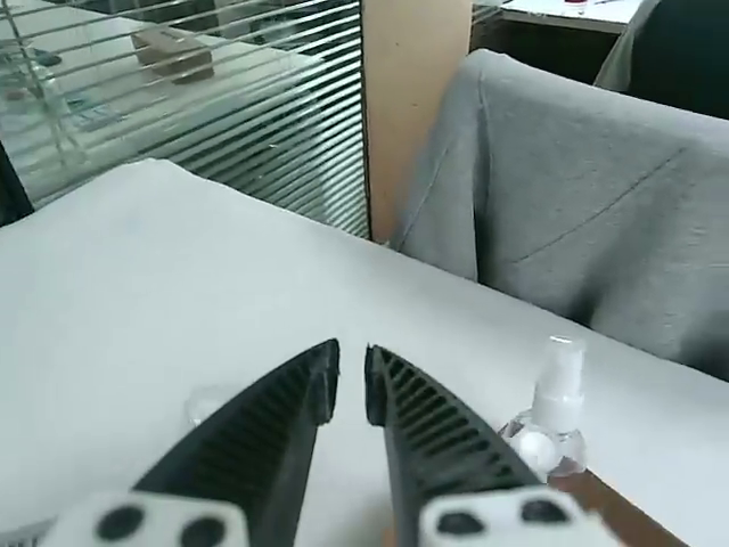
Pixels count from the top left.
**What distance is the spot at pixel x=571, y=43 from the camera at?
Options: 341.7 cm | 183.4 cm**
183.4 cm

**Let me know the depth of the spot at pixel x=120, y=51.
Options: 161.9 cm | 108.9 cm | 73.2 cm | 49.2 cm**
73.2 cm

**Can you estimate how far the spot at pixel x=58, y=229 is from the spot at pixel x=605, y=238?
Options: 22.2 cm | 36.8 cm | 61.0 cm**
61.0 cm

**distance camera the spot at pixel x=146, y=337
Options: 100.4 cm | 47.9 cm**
47.9 cm

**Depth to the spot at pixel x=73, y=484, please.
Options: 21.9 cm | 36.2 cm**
36.2 cm

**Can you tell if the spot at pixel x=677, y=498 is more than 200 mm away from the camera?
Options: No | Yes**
Yes

